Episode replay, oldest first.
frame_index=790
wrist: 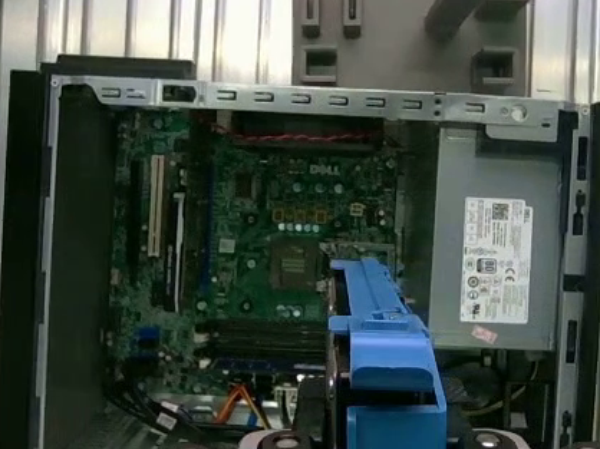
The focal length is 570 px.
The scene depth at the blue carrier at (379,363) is 12.5 cm.
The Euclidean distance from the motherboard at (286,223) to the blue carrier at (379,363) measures 37.2 cm.
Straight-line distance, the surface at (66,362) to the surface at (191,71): 21.4 cm.
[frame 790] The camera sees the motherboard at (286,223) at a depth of 49.5 cm.
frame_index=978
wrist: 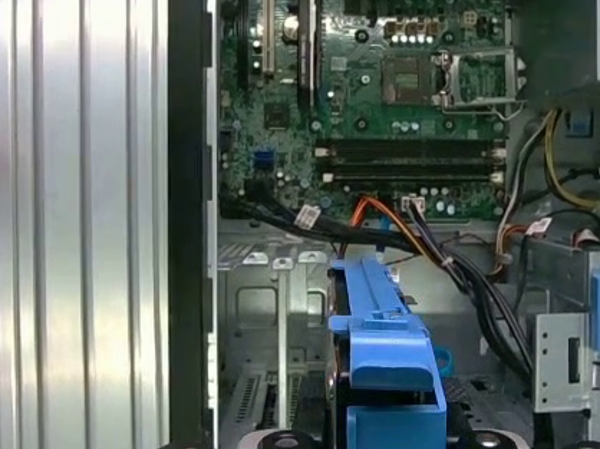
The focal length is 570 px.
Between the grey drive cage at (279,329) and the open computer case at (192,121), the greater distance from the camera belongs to the grey drive cage.
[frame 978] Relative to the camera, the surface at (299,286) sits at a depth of 50.4 cm.
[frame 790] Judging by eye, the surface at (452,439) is 12.4 cm from the camera.
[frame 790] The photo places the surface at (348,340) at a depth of 14.5 cm.
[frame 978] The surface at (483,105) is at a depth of 46.4 cm.
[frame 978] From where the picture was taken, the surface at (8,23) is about 49.4 cm away.
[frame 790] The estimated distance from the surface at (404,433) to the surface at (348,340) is 2.9 cm.
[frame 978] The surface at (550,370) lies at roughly 34.1 cm from the camera.
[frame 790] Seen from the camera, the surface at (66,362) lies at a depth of 40.3 cm.
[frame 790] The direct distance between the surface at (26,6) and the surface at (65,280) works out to 28.3 cm.
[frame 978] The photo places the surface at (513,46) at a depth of 44.8 cm.
